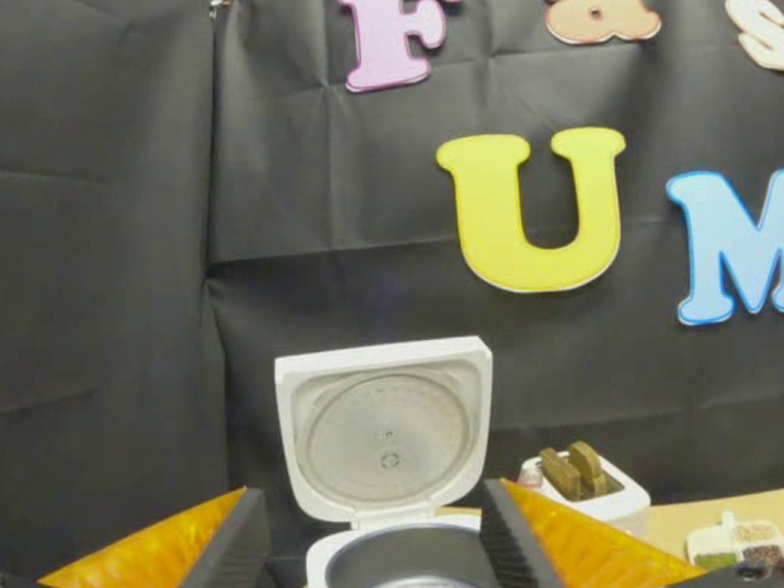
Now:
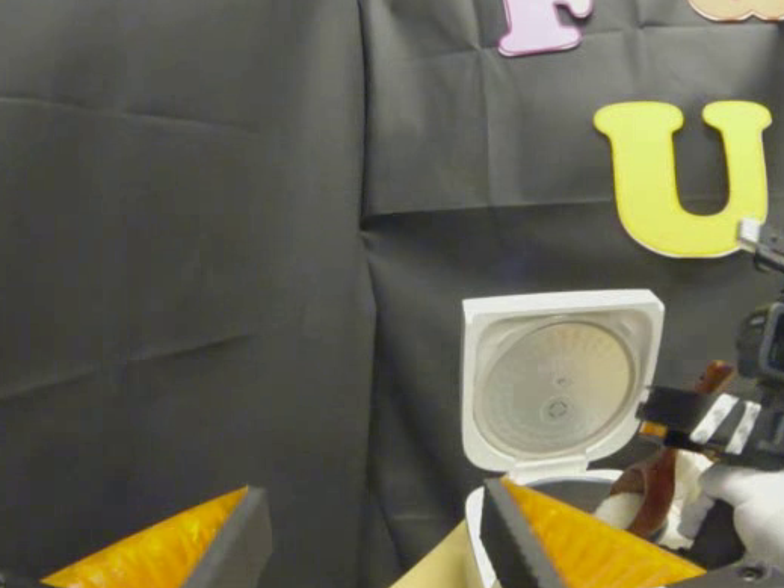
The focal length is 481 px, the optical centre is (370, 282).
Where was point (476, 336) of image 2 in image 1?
[290, 394]
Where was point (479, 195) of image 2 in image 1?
[321, 239]
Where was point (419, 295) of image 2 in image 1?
[265, 343]
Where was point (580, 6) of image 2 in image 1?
[433, 36]
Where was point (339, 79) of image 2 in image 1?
[184, 121]
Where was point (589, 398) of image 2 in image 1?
[424, 447]
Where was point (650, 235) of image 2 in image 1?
[496, 271]
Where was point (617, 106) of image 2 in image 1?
[460, 141]
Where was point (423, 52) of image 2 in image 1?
[272, 90]
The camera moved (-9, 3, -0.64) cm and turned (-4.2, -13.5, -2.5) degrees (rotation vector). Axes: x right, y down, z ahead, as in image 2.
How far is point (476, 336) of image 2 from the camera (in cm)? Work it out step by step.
Same point in image 1: (290, 394)
Lens distortion: too large to triangulate
Estimated depth ~ 51.3 cm
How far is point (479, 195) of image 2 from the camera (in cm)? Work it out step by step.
Same point in image 1: (321, 239)
Lens distortion: too large to triangulate
Estimated depth ~ 94.2 cm
